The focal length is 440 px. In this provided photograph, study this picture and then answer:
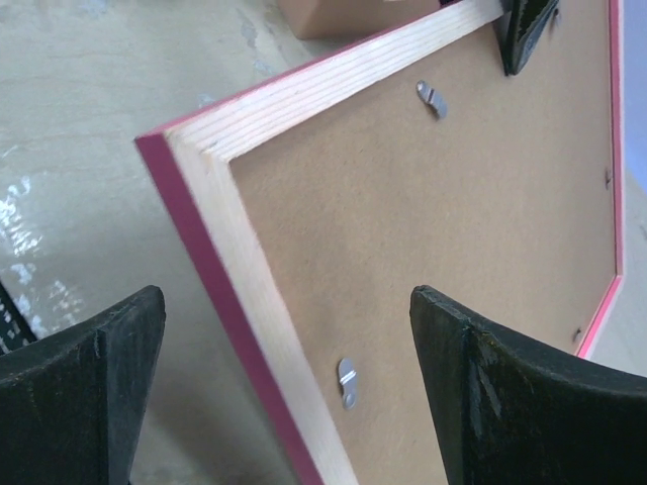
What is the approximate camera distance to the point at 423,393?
0.714ft

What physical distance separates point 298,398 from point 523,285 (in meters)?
0.219

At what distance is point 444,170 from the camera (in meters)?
0.218

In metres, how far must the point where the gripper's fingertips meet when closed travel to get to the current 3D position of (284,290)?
0.002

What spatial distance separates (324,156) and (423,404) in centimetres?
13.5

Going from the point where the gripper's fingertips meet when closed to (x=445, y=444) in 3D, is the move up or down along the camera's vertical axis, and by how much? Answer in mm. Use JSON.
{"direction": "down", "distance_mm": 37}

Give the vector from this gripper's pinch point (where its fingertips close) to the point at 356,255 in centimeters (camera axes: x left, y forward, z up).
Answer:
(-2.5, 2.6, 1.3)

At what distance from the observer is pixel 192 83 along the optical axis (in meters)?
0.334

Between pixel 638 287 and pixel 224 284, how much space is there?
0.572 metres

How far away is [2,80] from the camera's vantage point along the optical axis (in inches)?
10.40

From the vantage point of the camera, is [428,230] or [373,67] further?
[428,230]

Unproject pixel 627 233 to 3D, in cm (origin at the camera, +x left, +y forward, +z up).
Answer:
(-37.4, 56.6, 1.0)

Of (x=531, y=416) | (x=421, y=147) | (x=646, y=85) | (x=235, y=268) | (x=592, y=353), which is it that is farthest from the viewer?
(x=646, y=85)

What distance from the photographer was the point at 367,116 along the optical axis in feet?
0.565

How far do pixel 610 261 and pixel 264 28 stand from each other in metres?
0.411

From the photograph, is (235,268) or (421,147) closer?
(235,268)

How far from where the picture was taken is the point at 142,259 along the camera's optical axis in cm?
26.8

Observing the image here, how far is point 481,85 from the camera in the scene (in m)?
0.236

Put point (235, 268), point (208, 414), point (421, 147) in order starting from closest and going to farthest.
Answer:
1. point (235, 268)
2. point (421, 147)
3. point (208, 414)

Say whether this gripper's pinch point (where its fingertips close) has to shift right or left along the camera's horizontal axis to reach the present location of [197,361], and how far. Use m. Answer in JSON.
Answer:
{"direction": "left", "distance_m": 0.065}

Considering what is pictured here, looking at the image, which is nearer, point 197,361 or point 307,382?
point 307,382

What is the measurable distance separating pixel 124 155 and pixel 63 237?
71 mm

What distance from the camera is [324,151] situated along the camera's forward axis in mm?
157

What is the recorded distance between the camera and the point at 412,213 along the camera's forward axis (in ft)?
0.661

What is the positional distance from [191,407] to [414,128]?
196 millimetres

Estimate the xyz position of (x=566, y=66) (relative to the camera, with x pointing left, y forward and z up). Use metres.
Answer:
(-0.171, 0.323, 0.125)

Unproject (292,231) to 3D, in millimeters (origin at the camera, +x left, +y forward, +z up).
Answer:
(11, 149, 4)
